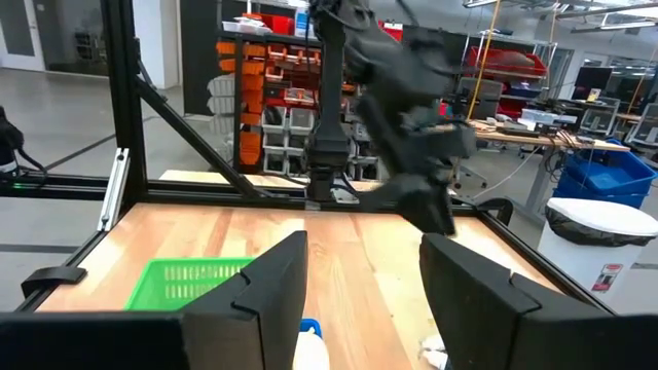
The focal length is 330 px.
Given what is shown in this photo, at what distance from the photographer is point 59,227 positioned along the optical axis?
198.4 centimetres

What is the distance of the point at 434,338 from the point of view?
1.302 feet

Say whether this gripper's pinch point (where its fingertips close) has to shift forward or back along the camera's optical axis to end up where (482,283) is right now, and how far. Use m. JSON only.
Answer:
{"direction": "back", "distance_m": 0.039}

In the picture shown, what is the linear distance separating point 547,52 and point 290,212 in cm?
557.9

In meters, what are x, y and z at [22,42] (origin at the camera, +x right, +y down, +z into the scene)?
(-4.435, -2.080, 4.762)

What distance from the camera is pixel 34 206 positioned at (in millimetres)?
2181

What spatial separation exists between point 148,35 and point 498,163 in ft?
17.17

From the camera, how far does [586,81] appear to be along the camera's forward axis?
4580 millimetres

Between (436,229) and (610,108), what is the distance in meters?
6.30

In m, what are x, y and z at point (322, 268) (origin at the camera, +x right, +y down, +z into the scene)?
(-0.013, 0.125, 0.513)

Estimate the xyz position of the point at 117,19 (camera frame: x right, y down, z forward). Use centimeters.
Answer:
(-33.6, -26.6, 52.1)

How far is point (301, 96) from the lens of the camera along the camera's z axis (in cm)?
226.4

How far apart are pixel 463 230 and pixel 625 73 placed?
608.2 centimetres

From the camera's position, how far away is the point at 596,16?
15.090 feet

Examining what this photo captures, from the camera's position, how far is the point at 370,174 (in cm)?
251.5

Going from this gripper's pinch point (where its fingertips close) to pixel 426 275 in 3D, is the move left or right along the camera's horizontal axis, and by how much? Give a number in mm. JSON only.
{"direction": "right", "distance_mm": 18}

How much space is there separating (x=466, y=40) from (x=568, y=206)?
373.8 centimetres

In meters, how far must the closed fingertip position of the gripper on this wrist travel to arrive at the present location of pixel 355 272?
0.42

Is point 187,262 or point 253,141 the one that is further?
point 253,141

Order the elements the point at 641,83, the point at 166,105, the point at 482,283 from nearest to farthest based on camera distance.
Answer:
the point at 482,283 < the point at 166,105 < the point at 641,83

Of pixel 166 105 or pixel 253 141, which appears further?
pixel 253 141

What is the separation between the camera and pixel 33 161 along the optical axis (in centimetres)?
65.6

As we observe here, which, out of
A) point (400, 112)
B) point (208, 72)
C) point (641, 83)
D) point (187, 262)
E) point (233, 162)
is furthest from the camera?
point (641, 83)

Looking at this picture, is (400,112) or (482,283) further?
(400,112)

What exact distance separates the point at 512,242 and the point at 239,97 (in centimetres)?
229.8

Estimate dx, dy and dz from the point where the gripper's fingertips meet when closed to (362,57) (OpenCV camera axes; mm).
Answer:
(27, -172, 282)

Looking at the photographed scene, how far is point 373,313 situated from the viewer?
433 mm
